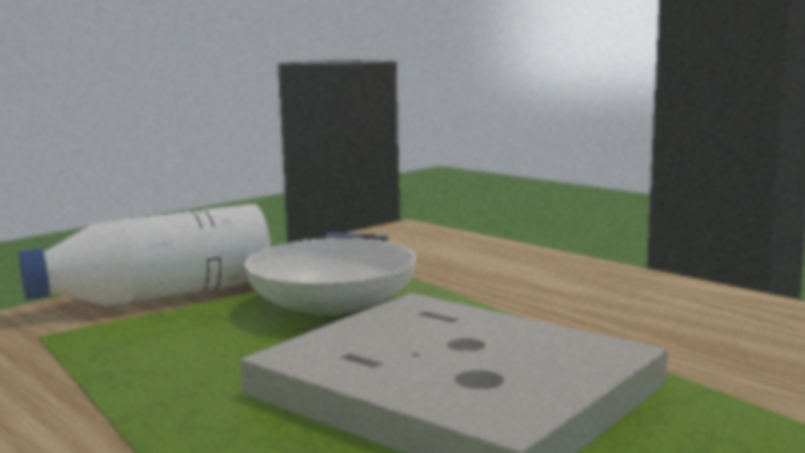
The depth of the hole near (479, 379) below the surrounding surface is 0.7 centimetres.
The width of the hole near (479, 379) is 2.1 centimetres.
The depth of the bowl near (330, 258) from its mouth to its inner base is 2.3 centimetres.
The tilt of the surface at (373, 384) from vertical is 90°.
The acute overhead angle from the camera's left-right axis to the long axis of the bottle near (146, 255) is 29°.
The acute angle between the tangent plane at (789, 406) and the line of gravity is 87°.
